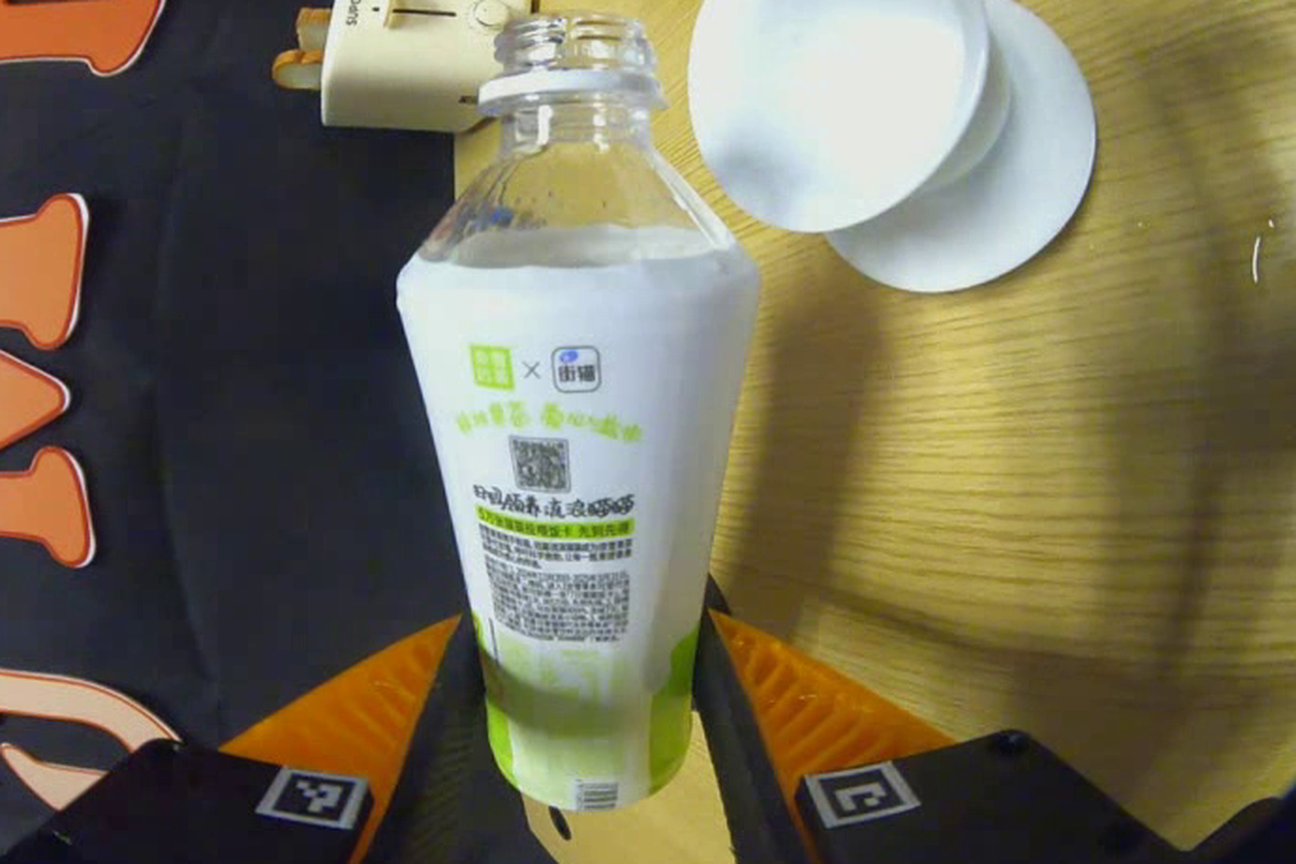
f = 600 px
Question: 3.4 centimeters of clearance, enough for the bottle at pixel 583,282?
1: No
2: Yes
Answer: 1: No

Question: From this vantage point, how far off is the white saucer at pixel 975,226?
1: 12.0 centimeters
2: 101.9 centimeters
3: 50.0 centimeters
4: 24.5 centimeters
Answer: 1: 12.0 centimeters

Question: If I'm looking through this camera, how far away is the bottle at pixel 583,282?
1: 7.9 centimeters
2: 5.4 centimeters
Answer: 1: 7.9 centimeters

